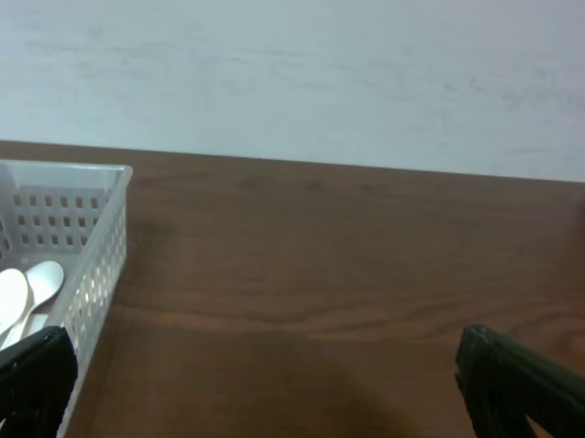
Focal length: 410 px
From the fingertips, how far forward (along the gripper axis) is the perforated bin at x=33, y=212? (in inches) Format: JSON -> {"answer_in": 10.1}
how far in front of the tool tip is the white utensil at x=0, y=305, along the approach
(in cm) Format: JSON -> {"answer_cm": 17.5}
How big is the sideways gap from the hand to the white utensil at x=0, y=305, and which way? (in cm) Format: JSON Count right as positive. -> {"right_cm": -19.6}
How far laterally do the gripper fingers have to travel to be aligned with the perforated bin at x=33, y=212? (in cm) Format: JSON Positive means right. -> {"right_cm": -20.4}
